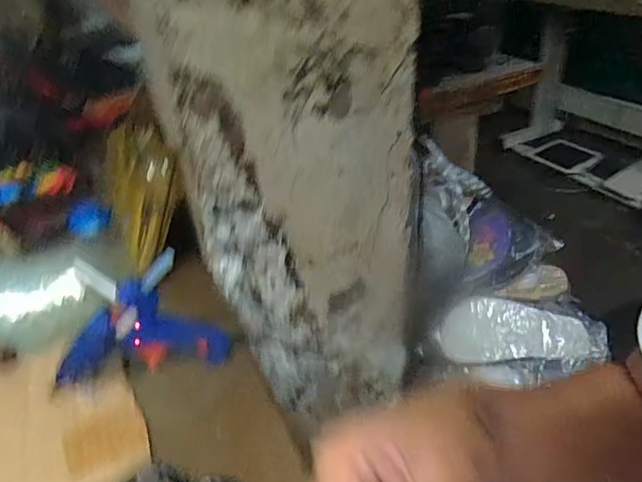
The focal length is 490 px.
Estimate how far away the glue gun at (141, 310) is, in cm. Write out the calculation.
Endpoints: (66, 353), (230, 352)
Physical size ≈ 13.1 cm
Size in pixels = √((230 − 66)² + (353 − 352)²) = 164 px
Distance from the camera = focal length × physical size / size in pixels = 490 × 13.1 / 164 = 39.1 cm
